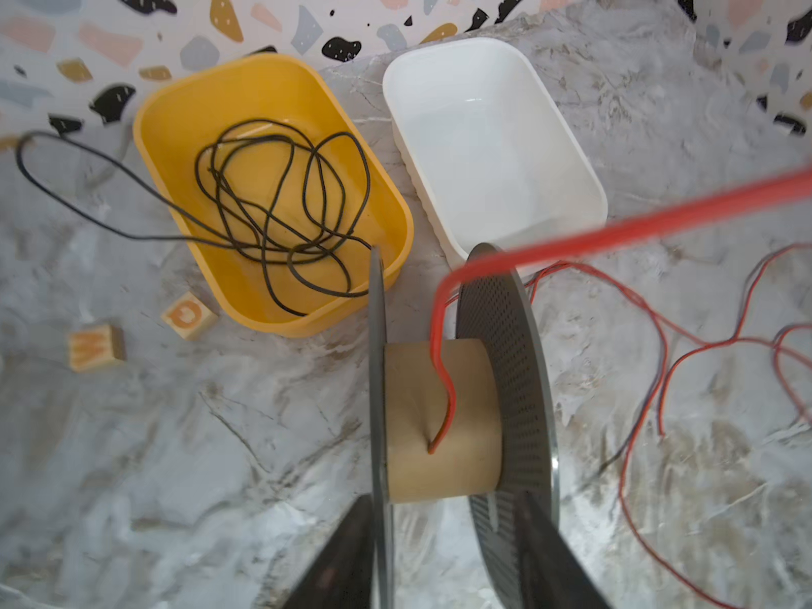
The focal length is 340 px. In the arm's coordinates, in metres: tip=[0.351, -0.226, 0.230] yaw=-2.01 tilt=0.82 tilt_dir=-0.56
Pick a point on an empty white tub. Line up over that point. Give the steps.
Empty white tub: at (588, 178)
Spot straight below the gripper: (422, 491)
Error right in the image ≈ 0.162 m
Error up in the image ≈ 0.250 m
Image right, in the arm's axes = (cos(yaw), sin(yaw)) = (cos(-2.01), sin(-2.01)) = (-0.425, -0.905)
Image up, in the arm's axes = (-sin(yaw), cos(yaw)) = (0.905, -0.425)
Move = error right × image right + error up × image up = 0.162 × (-0.425, -0.905) + 0.250 × (0.905, -0.425) = (0.157, -0.253) m
Target = tip + move = (0.351, -0.226) + (0.157, -0.253) = (0.508, -0.479) m
Distance to move = √(0.157² + (-0.253)²) = 0.298 m
Lined up before moving (within 0.02 m)? 0.298 ≥ 0.02, so no
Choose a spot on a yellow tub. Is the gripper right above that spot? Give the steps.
Yellow tub: at (177, 120)
Spot straight below the gripper: (422, 491)
Error right in the image ≈ -0.223 m
Error up in the image ≈ 0.285 m
Image right, in the arm's axes = (cos(yaw), sin(yaw)) = (cos(-2.01), sin(-2.01)) = (-0.425, -0.905)
Image up, in the arm's axes = (-sin(yaw), cos(yaw)) = (0.905, -0.425)
Move = error right × image right + error up × image up = -0.223 × (-0.425, -0.905) + 0.285 × (0.905, -0.425) = (0.353, 0.081) m
Target = tip + move = (0.351, -0.226) + (0.353, 0.081) = (0.704, -0.145) m
Distance to move = √(0.353² + 0.081²) = 0.362 m
Lined up (within 0.02 m)? 0.362 ≥ 0.02, so no
